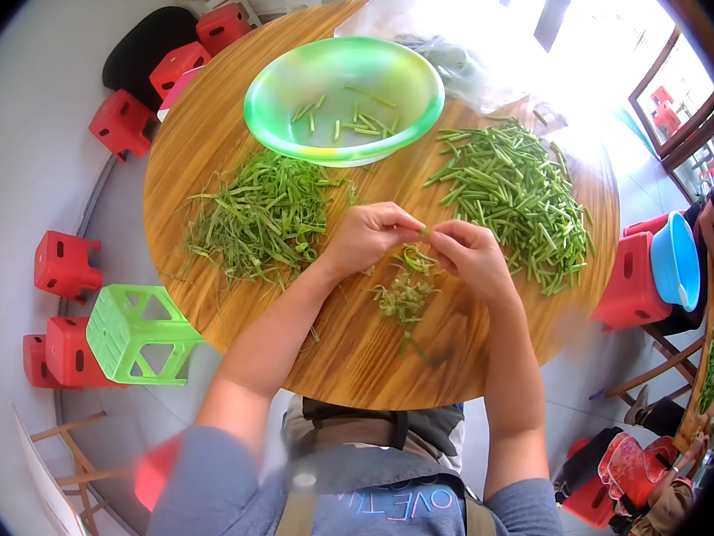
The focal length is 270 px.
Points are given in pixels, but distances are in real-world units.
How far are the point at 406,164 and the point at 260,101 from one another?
0.820 feet

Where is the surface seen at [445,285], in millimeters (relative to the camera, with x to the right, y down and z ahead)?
(118, 22, 352)

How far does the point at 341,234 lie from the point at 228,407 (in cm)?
23.5

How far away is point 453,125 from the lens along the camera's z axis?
0.414 m

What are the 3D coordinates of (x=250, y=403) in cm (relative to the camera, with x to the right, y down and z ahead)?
(-12.1, 15.5, 27.0)

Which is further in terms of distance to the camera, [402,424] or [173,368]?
[173,368]

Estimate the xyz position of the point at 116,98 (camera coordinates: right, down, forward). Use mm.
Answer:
(-1339, -988, 853)

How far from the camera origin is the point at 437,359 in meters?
0.337

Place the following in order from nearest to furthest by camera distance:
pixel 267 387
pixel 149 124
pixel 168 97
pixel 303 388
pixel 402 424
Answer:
1. pixel 267 387
2. pixel 303 388
3. pixel 402 424
4. pixel 168 97
5. pixel 149 124

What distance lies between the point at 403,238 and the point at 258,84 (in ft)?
1.103

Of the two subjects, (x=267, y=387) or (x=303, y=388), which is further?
(x=303, y=388)

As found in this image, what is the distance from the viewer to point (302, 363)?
1.128ft

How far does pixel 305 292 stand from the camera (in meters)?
0.310

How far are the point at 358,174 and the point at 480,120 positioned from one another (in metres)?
0.265

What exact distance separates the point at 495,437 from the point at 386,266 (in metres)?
0.282

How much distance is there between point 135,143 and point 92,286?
0.979 m

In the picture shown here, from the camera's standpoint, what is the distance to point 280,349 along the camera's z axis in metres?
0.312

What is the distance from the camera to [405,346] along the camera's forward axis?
34.6 centimetres

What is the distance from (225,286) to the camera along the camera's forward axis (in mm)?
376

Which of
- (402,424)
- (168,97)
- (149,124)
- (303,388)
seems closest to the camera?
(303,388)

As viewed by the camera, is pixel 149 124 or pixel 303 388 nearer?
pixel 303 388

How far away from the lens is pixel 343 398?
331mm

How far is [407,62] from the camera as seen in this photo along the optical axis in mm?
353
